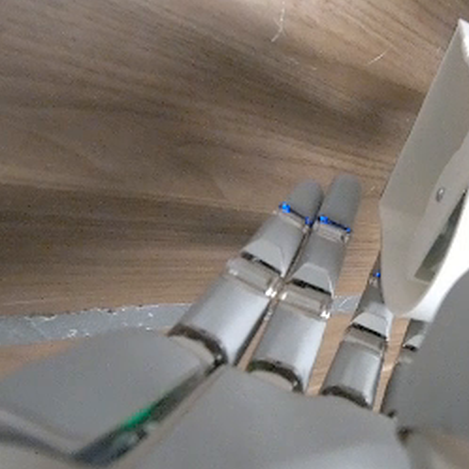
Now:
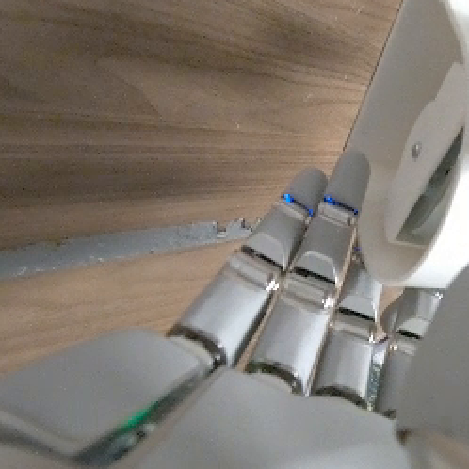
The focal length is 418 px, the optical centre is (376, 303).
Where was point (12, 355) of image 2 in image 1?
hidden
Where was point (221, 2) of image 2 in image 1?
[298, 102]
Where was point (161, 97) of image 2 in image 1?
[229, 182]
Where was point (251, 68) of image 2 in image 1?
[319, 161]
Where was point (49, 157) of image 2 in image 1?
[116, 231]
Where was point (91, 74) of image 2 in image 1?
[167, 160]
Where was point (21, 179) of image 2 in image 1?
[86, 250]
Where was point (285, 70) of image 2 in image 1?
[352, 164]
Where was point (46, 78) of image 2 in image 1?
[125, 161]
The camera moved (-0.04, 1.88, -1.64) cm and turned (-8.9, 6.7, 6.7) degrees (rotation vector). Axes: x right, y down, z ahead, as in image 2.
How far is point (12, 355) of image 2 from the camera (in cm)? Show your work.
Same point in image 1: hidden, so can't triangulate
Depth ≈ 25.3 cm
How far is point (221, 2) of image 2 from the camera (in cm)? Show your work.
Same point in image 1: (298, 102)
Lens distortion: small, but non-square pixels can throw off triangulation
Depth ≈ 24.2 cm
